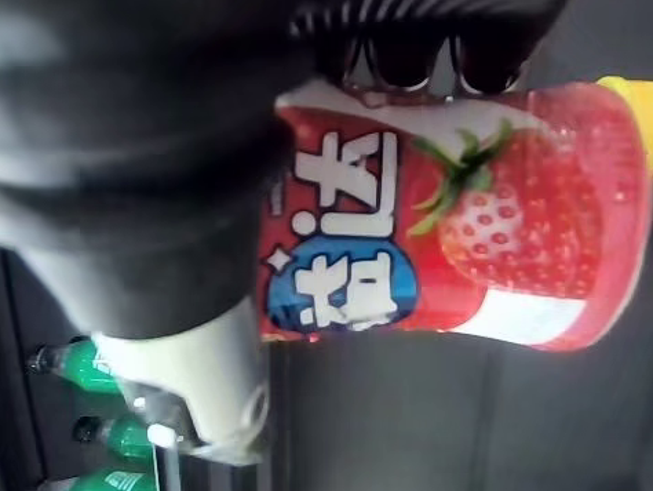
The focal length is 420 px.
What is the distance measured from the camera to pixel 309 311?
0.307 ft

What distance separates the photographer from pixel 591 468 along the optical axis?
48.6 cm

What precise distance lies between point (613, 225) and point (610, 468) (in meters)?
0.534

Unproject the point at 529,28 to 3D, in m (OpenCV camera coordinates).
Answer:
(0.039, -0.042, 0.080)

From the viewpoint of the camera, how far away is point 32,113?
44 mm

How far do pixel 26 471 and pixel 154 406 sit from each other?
0.675 m

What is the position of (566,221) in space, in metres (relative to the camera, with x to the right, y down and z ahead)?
(0.055, -0.006, 0.096)

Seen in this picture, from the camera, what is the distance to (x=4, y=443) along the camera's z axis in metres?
0.541

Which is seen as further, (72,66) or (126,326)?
(126,326)

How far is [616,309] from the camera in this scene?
0.329 ft

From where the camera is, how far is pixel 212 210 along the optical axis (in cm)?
5.7

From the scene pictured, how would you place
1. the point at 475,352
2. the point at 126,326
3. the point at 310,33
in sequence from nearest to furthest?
the point at 126,326 < the point at 310,33 < the point at 475,352

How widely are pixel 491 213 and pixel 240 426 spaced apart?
6.9 cm

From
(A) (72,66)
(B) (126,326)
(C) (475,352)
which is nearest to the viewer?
(A) (72,66)

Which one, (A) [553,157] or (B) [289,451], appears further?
(B) [289,451]

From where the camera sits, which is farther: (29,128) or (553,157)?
(553,157)

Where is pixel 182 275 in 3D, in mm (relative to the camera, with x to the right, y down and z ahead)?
(-21, 4, 61)

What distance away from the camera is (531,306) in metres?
0.103

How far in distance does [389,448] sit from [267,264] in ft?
1.760

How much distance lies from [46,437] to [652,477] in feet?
2.457

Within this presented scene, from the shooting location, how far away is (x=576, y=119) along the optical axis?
96mm

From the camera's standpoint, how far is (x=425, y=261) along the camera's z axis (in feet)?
0.303

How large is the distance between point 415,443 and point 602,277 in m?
0.500
